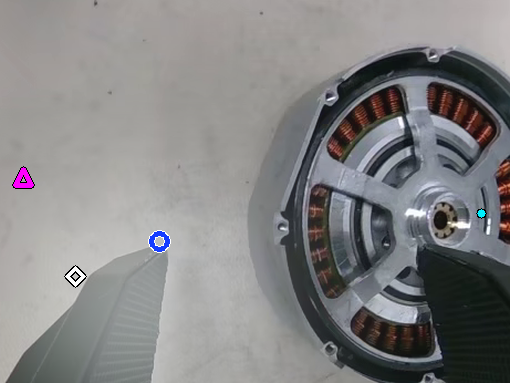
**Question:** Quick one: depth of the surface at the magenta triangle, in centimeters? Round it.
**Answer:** ~11 centimeters

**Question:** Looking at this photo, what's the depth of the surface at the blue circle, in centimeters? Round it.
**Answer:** ~12 centimeters

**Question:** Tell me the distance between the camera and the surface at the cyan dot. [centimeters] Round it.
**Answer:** ~13 centimeters

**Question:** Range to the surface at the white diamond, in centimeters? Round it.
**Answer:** ~12 centimeters

